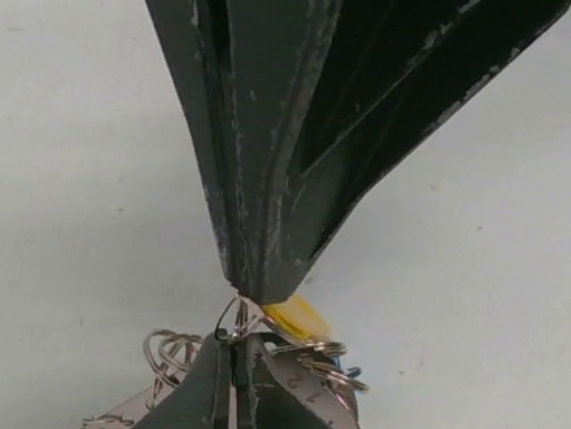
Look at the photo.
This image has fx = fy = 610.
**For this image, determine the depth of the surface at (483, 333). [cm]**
23.0

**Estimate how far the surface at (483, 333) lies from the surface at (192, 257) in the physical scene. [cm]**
11.8

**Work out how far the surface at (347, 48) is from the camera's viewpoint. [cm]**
9.3

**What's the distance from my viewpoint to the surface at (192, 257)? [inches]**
9.8

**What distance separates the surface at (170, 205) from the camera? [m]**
0.261

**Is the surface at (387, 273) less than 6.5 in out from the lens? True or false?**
false

